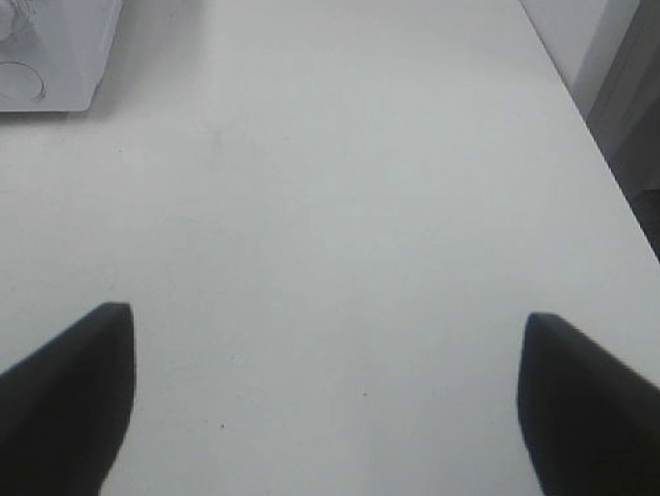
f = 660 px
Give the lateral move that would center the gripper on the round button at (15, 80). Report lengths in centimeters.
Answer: 22.3cm to the left
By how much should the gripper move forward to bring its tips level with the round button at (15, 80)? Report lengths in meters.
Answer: Around 0.380m
